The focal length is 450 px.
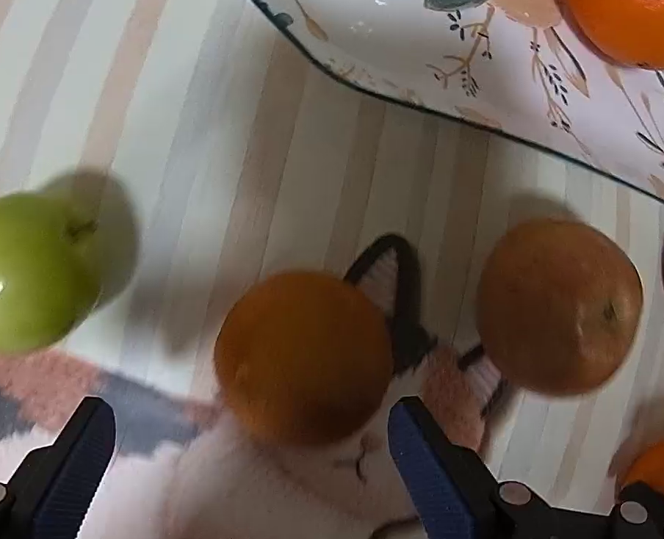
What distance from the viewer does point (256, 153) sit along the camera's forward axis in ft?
0.531

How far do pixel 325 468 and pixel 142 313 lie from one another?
0.092 meters

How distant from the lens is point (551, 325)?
12.5 cm

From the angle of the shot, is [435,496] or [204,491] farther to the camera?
[204,491]

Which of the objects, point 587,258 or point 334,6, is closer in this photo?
point 587,258

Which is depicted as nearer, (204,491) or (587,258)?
(587,258)

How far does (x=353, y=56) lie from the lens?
0.152m

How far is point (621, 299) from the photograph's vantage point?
0.121 m

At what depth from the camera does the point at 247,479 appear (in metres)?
0.158

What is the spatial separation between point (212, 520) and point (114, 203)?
0.429ft

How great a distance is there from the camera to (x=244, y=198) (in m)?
0.161

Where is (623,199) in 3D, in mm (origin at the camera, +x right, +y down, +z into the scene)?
(152, -36, 195)

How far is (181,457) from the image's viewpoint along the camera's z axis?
6.07 inches

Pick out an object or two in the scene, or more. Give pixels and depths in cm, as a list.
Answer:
- dull orange fruit (303, 356): 11.4 cm

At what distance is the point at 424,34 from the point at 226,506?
0.207 metres

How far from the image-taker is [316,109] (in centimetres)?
16.6

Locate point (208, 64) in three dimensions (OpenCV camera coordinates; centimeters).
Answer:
(-4.5, -8.1, 15.9)

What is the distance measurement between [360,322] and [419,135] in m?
0.089
